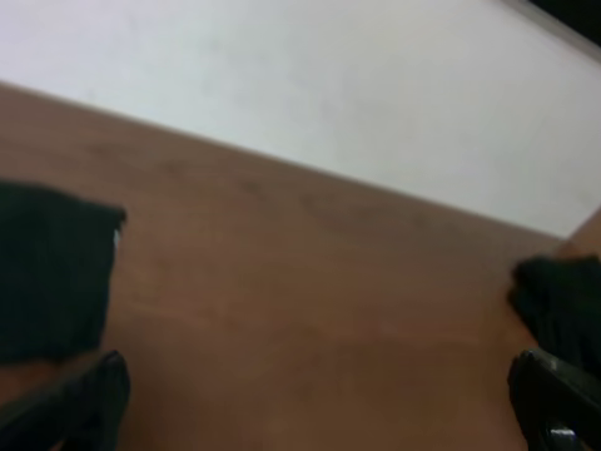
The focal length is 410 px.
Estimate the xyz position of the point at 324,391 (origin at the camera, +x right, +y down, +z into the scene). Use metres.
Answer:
(0.024, 0.163, 0.399)

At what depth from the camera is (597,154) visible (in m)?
0.845

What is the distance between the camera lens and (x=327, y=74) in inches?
24.47

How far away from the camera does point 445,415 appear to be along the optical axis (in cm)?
43.7

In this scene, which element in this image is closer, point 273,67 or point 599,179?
point 273,67

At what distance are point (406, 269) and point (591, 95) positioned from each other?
51.8 cm

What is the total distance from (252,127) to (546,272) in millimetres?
555

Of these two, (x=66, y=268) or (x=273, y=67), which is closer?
(x=66, y=268)

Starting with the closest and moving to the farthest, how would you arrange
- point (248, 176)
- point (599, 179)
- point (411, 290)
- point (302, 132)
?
point (411, 290), point (248, 176), point (302, 132), point (599, 179)

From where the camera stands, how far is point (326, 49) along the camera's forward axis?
0.595 meters

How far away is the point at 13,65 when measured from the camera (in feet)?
1.774

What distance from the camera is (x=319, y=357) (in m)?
0.427

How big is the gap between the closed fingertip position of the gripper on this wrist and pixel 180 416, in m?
0.282

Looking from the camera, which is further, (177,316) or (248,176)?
(248,176)

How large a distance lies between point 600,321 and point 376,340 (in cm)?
40.5

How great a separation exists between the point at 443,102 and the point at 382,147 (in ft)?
0.423

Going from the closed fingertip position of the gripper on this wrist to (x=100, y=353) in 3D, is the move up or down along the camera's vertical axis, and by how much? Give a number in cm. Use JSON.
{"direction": "down", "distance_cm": 7.1}

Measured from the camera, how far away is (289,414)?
367 mm

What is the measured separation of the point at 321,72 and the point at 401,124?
18.0 cm

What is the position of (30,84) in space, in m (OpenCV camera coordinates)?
(-0.361, -0.189, 0.559)

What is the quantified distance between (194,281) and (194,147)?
26.1cm

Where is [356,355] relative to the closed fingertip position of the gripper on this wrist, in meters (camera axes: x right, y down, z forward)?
(0.058, 0.110, 0.355)

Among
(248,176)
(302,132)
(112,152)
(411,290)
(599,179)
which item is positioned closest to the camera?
(112,152)

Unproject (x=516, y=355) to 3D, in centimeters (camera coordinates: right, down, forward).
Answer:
(31.1, 18.7, 56.6)

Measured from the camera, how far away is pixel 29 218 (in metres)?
0.375

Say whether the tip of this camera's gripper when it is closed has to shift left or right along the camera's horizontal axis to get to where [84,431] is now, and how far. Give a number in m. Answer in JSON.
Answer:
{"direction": "left", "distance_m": 0.048}

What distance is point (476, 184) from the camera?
2.746 feet
